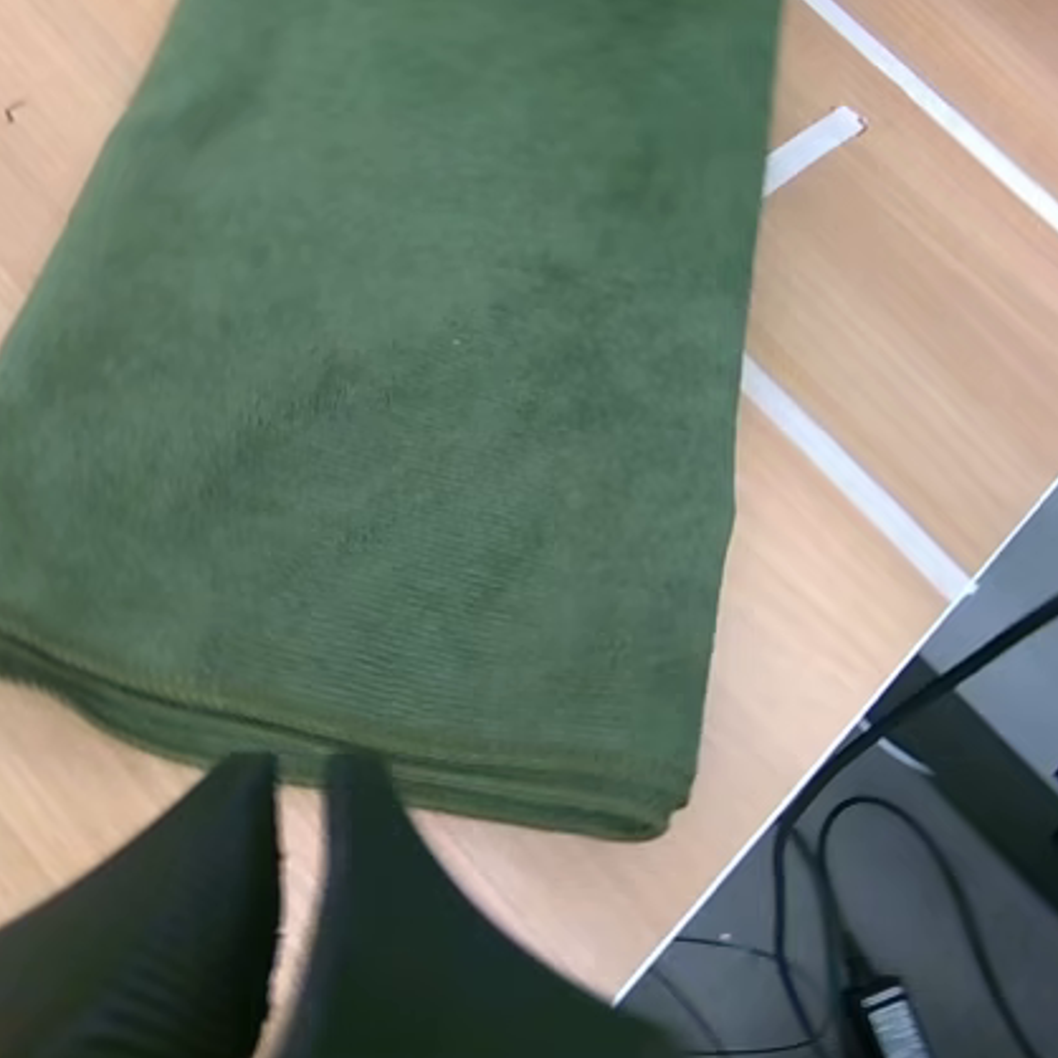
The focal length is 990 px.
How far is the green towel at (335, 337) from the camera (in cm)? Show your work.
Real size ≈ 20.3 cm
Edges: (35, 292), (735, 397)
Size in the image = √((735 − 35)² + (397 − 292)²) = 708 px
Depth = focal length × real size / size in the image = 990 × 20.3 / 708 = 28.4 cm
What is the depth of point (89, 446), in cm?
24.6
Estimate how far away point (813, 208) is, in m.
0.35
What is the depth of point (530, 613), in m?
0.26
